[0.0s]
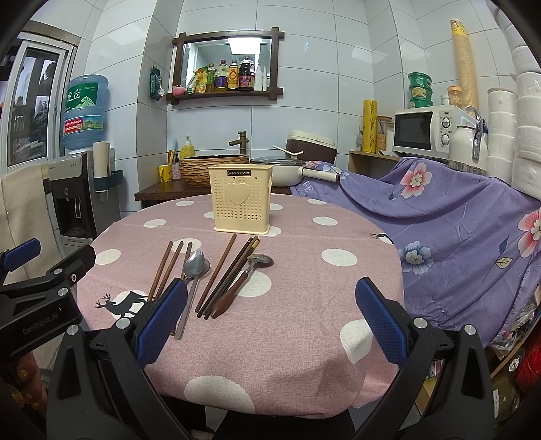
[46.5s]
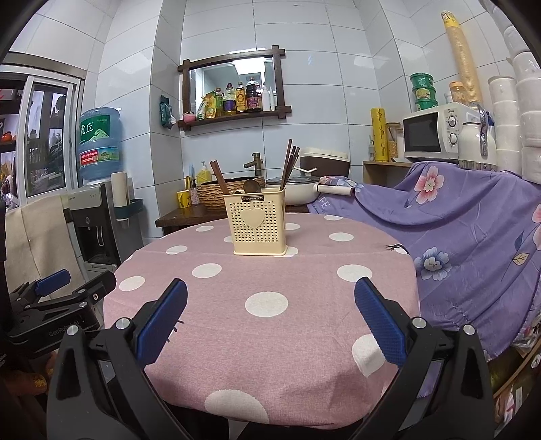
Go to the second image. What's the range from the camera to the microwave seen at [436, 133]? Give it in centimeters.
64.9
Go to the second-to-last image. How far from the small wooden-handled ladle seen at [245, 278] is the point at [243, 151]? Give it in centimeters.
106.7
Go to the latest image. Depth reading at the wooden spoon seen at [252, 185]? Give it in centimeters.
50.9
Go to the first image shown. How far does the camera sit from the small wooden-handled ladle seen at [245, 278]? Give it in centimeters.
30.6
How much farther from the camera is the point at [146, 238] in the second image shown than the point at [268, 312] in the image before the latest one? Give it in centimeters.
82.9
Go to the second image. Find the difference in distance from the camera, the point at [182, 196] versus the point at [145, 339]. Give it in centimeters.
116.4
